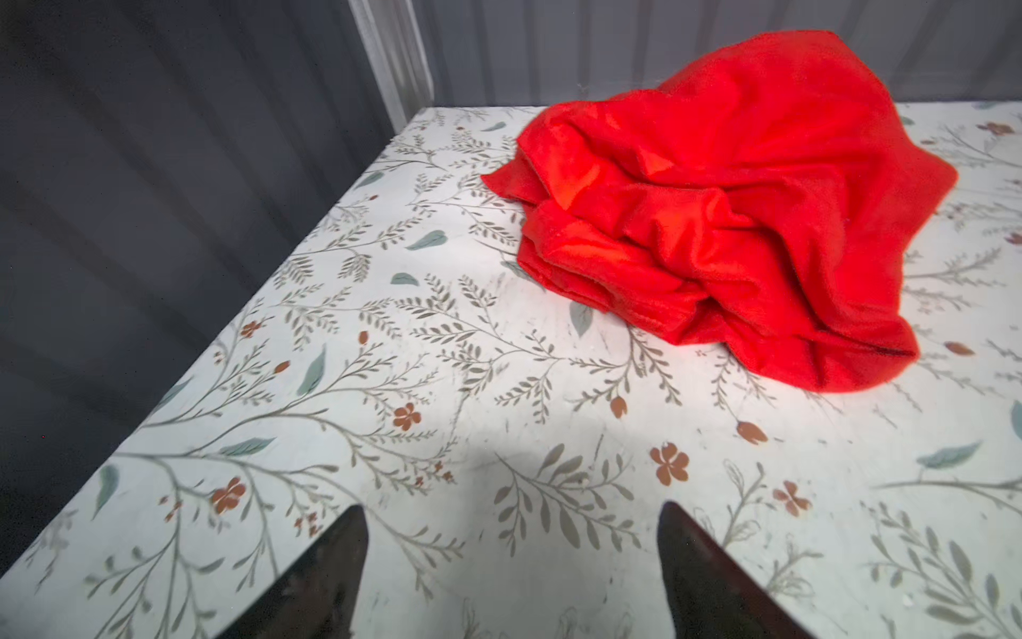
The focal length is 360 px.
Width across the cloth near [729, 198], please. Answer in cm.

Around 19.4 centimeters, I'd say.

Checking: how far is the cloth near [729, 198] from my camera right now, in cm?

Approximately 16.3 centimeters.

